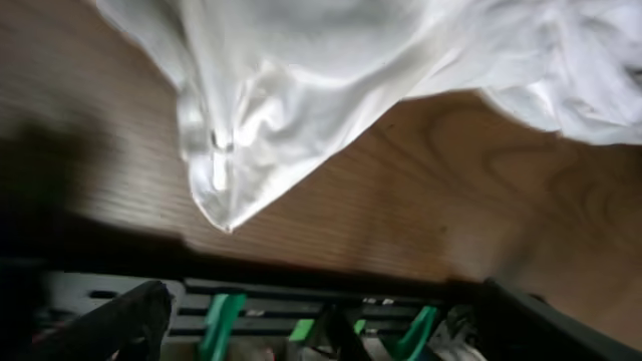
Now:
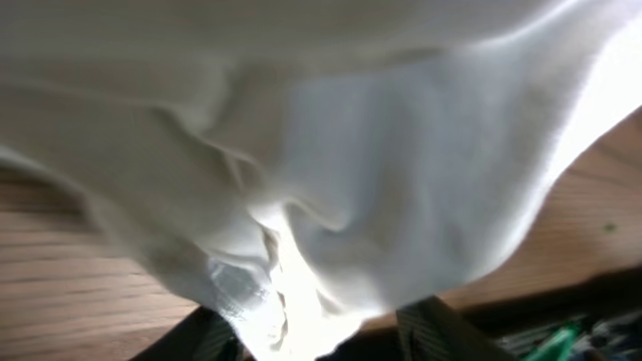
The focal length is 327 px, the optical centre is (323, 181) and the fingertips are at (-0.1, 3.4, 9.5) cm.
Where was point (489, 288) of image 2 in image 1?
[372, 255]
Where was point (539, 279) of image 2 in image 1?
[407, 262]
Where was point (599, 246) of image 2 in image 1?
[442, 244]
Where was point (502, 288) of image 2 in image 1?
[382, 260]
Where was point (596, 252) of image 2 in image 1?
[442, 250]
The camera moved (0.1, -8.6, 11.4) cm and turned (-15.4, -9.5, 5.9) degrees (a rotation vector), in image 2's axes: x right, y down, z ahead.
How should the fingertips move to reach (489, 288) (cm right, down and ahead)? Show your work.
Match in image 1: (372, 255)
Lens distortion: small
With the camera's turn undone = (372, 255) rotated by (15.4, 9.5, -5.9) degrees = (431, 159)
Disparity in y = 159 - 288 = -129 px
Pixels from centre = 159 - 181 = -22 px
Depth = (focal length * move down - pixels from centre * move ahead) / disparity = (327 * (-8.6) - (-22) * 11.4) / (-129) = (-2812.2 - (-250.8)) / (-129) = -2561.4 / (-129) = 19.9 cm
Right of the camera = (x - centre x) * depth / focal length = (489 - 323) * 19.9 / 327 = 10.1 cm
Down from the camera = (y - centre y) * depth / focal length = (288 - 181) * 19.9 / 327 = 6.5 cm
From the fingertips = (right, down, depth) - fingertips = (10.1, 6.5, 19.9) - (-0.1, 3.4, 9.5) = (10.2, 3.1, 10.4) cm
Between the fingers? no
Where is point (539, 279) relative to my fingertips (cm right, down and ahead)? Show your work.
Match in image 1: (407, 262)
Lens distortion: small
With the camera's turn undone = (407, 262) rotated by (15.4, 9.5, -5.9) degrees = (469, 162)
Disparity in y = 162 - 279 = -117 px
Pixels from centre = 162 - 181 = -19 px
Depth = (focal length * move down - pixels from centre * move ahead) / disparity = (327 * (-8.6) - (-19) * 11.4) / (-117) = (-2812.2 - (-216.6)) / (-117) = -2595.6 / (-117) = 22.2 cm
Right of the camera: about 14.9 cm
Down from the camera: about 6.7 cm
From the fingertips = (right, down, depth) - fingertips = (14.9, 6.7, 22.2) - (-0.1, 3.4, 9.5) = (15.0, 3.3, 12.7) cm
Between the fingers? no
